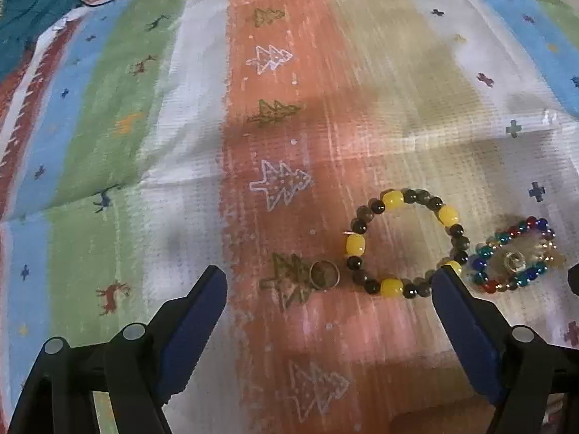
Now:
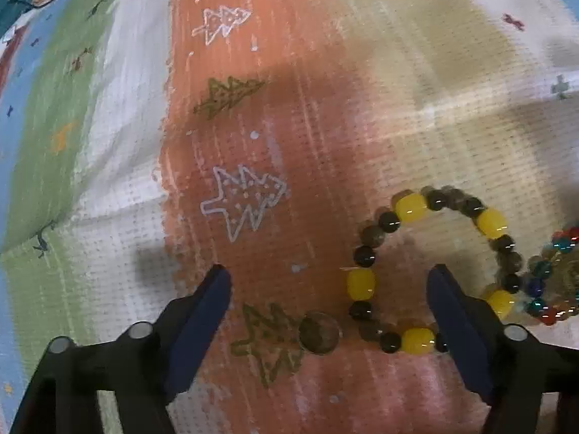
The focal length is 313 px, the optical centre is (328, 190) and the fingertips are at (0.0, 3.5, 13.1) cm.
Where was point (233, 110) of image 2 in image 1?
[279, 123]
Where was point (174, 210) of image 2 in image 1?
[229, 185]
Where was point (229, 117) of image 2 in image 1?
[276, 127]
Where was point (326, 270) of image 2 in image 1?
[333, 234]
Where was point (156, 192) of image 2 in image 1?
[217, 171]
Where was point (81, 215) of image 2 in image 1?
[149, 181]
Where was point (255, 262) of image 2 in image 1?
[285, 225]
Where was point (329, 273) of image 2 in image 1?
[334, 237]
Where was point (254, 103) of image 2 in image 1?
[295, 121]
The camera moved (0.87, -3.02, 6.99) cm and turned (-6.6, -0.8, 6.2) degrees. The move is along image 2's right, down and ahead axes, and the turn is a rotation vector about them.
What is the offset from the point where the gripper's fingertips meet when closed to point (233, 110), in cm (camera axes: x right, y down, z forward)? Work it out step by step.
In image 1: (279, 123)
Lens distortion: too large to triangulate
Estimated depth ≈ 15.2 cm
Right of the camera ≈ -4.9 cm
Down from the camera ≈ -4.1 cm
Offset = (right, down, depth) - fingertips = (-4.9, -4.1, 15.2) - (0.0, 3.5, 13.1) = (-4.9, -7.6, 2.1) cm
If I closed now, would that point be between the fingertips? no
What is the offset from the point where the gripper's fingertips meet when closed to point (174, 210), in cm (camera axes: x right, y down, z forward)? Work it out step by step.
In image 1: (229, 185)
Lens distortion: too large to triangulate
Estimated depth ≈ 14.2 cm
Right of the camera ≈ -7.7 cm
Down from the camera ≈ 1.0 cm
Offset = (right, down, depth) - fingertips = (-7.7, 1.0, 14.2) - (0.0, 3.5, 13.1) = (-7.7, -2.5, 1.1) cm
If I closed now, would that point be between the fingertips? no
